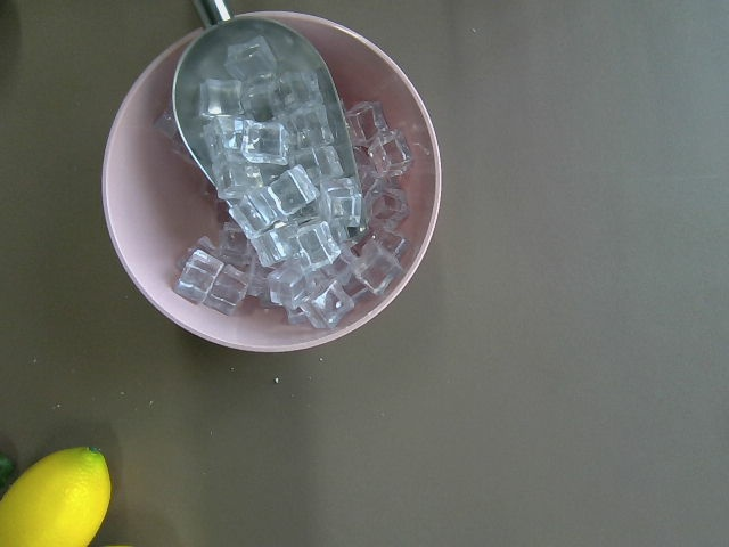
### How far from the camera would you say the point at column 108, row 203 is? (Unit: mm) Format: JSON
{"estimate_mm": 310}

### camera to the point at column 269, row 396 distance pls
(Unit: mm) Format: JSON
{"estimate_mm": 399}

### What's the distance to the point at column 477, row 156 from the camera position? (Unit: mm) Format: JSON
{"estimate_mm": 398}

### How far from the point at column 269, row 396 is the point at column 590, row 71? (Unit: mm) Format: JSON
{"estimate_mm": 346}

### How much is the distance from the point at column 108, row 203 to the point at column 104, row 108? (Unit: mm) Format: JSON
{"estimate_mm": 144}

### Quick one: depth of the point at column 104, row 108? (Unit: mm) Format: JSON
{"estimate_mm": 411}

### Depth reading at the point at column 590, row 71? (Unit: mm) Format: JSON
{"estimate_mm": 397}

